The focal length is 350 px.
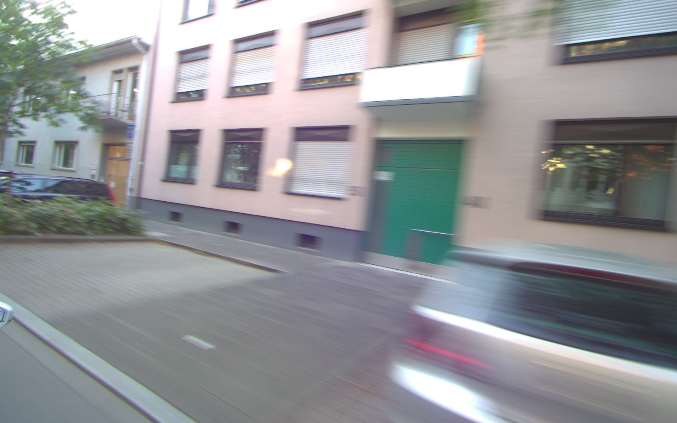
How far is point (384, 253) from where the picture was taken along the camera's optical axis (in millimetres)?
9045

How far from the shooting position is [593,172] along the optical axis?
36.7 feet

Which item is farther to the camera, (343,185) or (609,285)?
(343,185)

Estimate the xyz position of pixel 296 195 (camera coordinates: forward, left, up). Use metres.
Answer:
(10.22, 1.27, 0.72)

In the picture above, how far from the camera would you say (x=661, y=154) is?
6.57m

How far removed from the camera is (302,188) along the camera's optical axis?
1034cm

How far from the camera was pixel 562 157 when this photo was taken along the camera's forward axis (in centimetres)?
740

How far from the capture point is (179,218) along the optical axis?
13.6 metres

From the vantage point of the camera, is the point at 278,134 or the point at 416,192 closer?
the point at 416,192

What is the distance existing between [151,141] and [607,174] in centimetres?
1663

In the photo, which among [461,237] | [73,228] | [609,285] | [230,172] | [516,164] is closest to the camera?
[609,285]

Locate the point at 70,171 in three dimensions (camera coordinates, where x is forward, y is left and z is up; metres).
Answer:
(18.31, 14.18, 2.53)

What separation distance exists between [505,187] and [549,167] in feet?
3.33

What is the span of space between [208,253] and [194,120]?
6397mm

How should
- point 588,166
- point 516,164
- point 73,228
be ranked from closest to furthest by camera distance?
point 516,164
point 73,228
point 588,166

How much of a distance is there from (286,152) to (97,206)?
230 inches

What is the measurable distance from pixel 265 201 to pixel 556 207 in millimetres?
7752

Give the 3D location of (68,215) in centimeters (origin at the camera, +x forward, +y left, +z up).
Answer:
(859, 670, 12)

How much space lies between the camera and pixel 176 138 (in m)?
13.7

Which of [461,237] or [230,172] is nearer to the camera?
[461,237]

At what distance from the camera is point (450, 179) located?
27.1 ft

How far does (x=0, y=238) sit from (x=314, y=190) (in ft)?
22.9

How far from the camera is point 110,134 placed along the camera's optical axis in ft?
53.4
